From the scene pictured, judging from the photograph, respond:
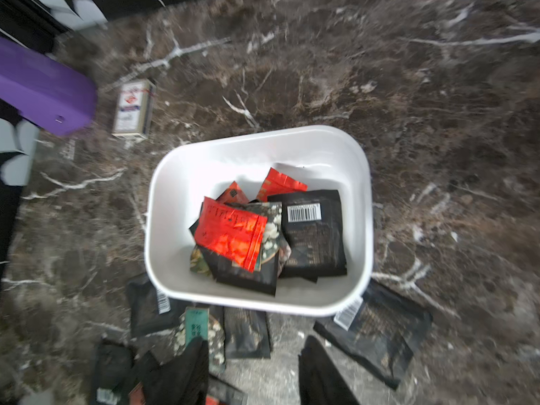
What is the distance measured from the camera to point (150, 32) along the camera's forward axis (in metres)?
0.42

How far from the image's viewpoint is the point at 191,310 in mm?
305

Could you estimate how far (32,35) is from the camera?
47.1 cm

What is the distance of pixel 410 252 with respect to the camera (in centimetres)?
25.6

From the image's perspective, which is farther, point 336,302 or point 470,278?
point 470,278

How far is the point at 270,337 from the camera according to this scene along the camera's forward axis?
0.28 meters

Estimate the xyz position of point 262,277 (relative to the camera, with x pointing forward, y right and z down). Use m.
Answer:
(0.248, -0.009, 0.074)

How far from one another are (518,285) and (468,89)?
0.598ft

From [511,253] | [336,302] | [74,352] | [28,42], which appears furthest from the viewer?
[28,42]

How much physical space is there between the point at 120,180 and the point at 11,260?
0.31 metres

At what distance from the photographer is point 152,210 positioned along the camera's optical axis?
0.908 ft

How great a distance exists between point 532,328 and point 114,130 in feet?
1.82

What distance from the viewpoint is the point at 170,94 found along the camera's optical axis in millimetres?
381

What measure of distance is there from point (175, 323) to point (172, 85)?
34.1 cm

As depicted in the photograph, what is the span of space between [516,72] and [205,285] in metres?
0.38

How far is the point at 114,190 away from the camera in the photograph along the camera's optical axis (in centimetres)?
38.5

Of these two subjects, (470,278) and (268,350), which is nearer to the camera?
(470,278)

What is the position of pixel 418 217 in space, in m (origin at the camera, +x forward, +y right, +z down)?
(0.259, 0.152, 0.015)

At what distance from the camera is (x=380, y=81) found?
0.29 metres

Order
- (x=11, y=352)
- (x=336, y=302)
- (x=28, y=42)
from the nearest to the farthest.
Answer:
(x=336, y=302), (x=11, y=352), (x=28, y=42)

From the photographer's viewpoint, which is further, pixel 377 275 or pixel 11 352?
pixel 11 352

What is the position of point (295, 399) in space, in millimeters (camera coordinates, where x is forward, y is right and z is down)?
(261, 27, 203)

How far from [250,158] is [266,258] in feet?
0.38
